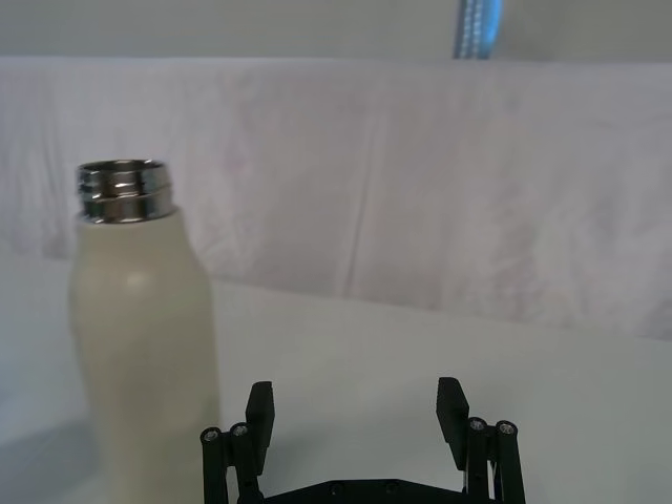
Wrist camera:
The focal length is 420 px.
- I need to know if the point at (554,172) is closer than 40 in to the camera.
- Yep
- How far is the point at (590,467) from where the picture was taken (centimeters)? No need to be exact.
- 31 cm
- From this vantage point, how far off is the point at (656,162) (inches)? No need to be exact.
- 19 in
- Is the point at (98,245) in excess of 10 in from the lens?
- Nope
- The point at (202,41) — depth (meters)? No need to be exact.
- 0.80 m
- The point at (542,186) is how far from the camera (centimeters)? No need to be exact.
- 52 cm
